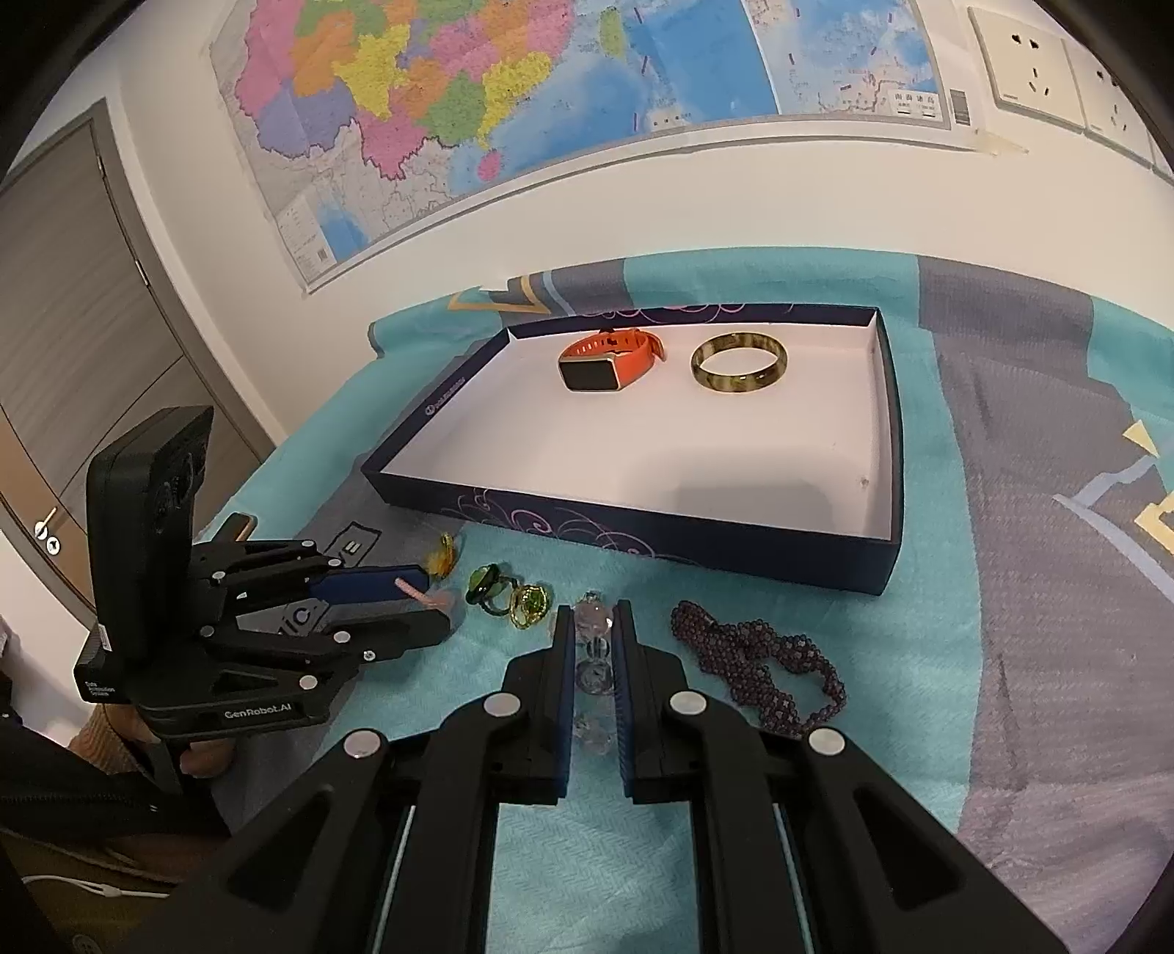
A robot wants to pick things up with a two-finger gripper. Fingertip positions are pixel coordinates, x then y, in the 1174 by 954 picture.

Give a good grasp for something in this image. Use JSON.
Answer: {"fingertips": [[481, 629], [496, 554]]}

